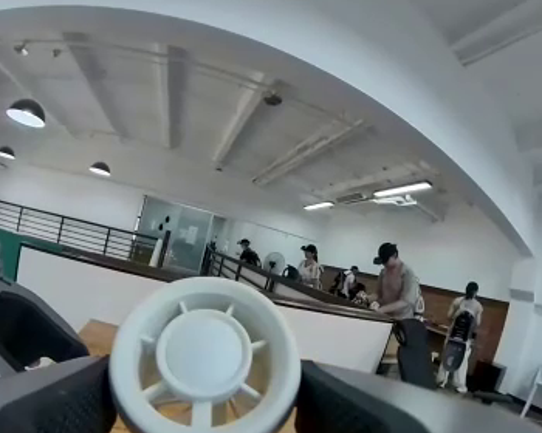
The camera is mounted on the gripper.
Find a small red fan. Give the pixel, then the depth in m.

I don't see the small red fan anywhere in the frame.

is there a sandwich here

No

